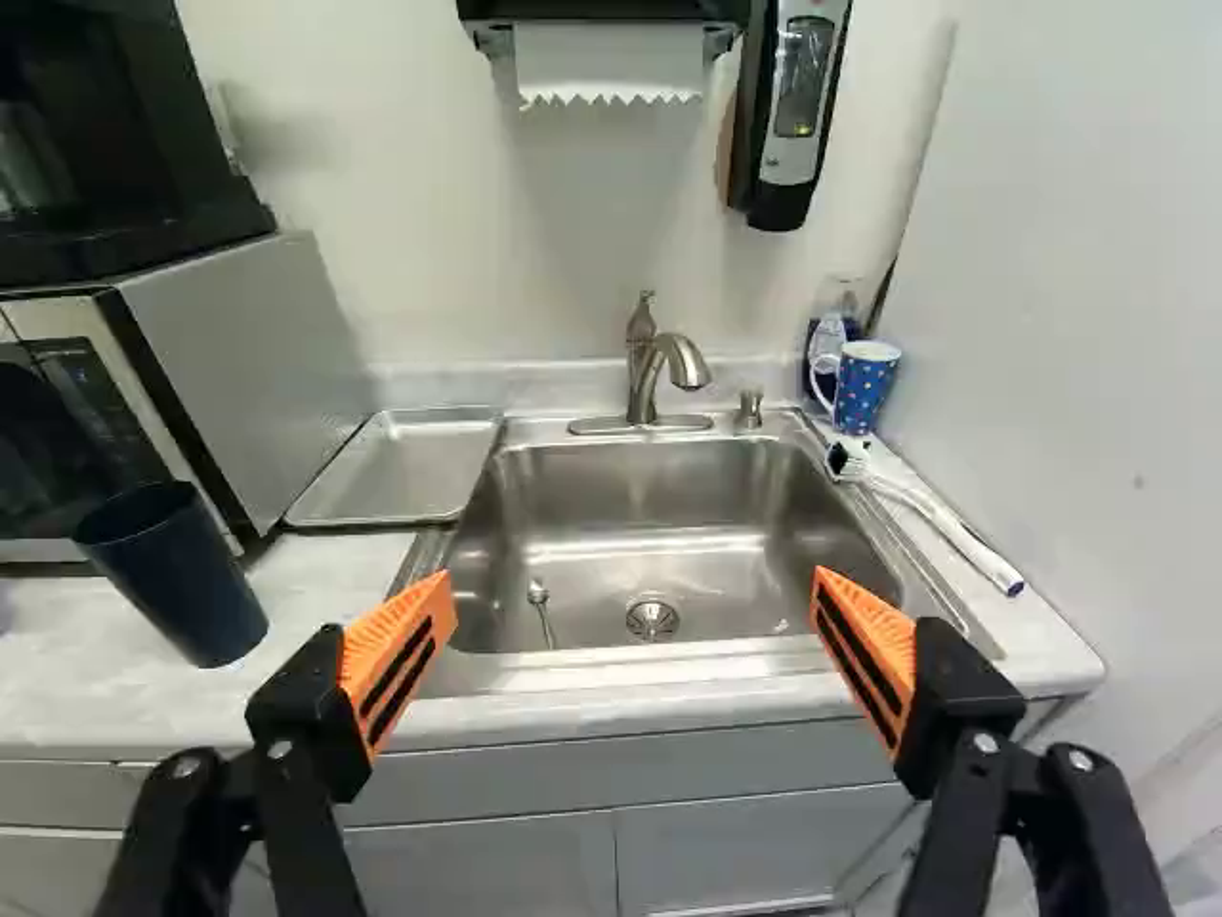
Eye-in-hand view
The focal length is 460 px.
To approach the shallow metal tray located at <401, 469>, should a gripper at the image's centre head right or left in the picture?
left
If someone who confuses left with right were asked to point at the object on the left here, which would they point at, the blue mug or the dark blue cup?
the blue mug
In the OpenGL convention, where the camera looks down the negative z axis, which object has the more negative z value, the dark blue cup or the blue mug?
the blue mug
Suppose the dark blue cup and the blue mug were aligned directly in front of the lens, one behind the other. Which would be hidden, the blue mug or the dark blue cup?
the blue mug
